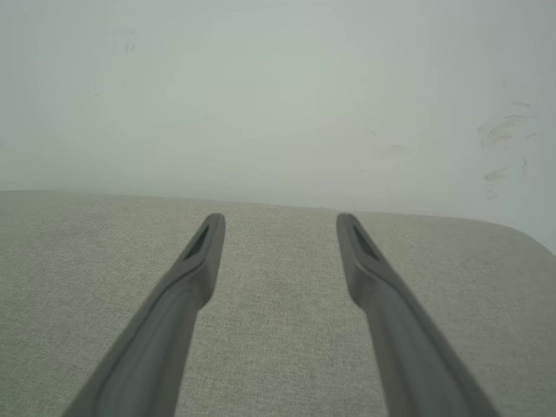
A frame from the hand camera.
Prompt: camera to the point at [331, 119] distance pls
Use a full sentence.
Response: The distance from the camera to the point at [331, 119] is 56.2 cm.

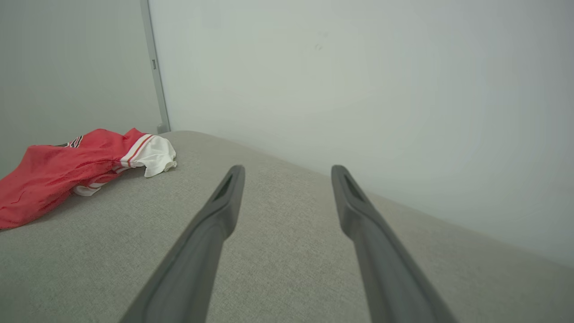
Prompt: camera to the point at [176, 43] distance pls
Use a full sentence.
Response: The distance from the camera to the point at [176, 43] is 79.9 cm.

